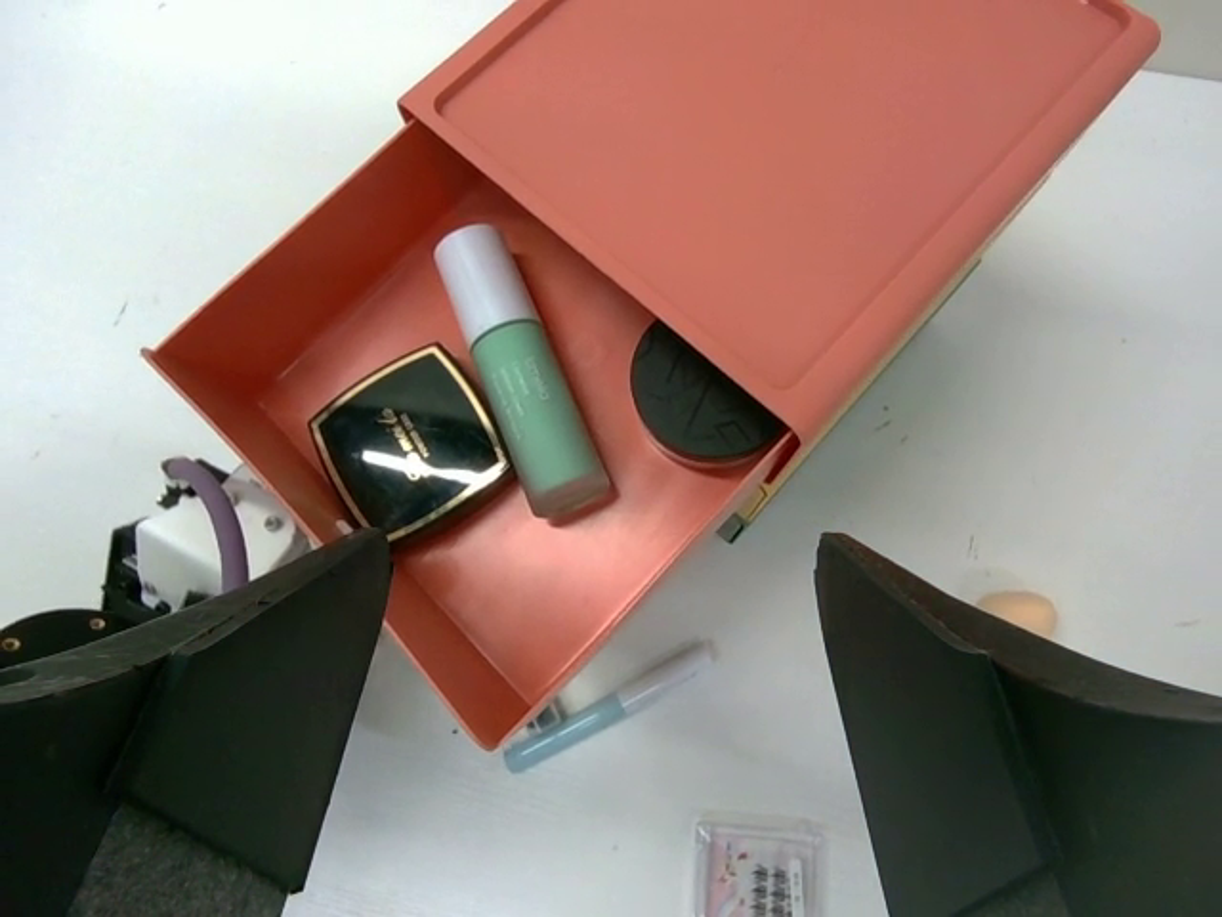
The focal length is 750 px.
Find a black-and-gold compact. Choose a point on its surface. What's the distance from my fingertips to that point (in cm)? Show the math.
Where the fingertips would meet: at (598, 549), depth ≈ 14.9 cm
Black-and-gold compact: at (409, 440), depth ≈ 28.6 cm
Ahead = object depth − fingertip depth = 28.6 − 14.9 = 13.7 cm
Right of the fingertips ≈ -7.8 cm
Down from the fingertips ≈ -2.4 cm
Total distance = √(ahead² + right² + down²) = √(13.7² + (-7.8)² + (-2.4)²) = 15.9 cm
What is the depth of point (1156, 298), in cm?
46.9
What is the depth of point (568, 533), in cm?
29.1
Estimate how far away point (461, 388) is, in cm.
29.2
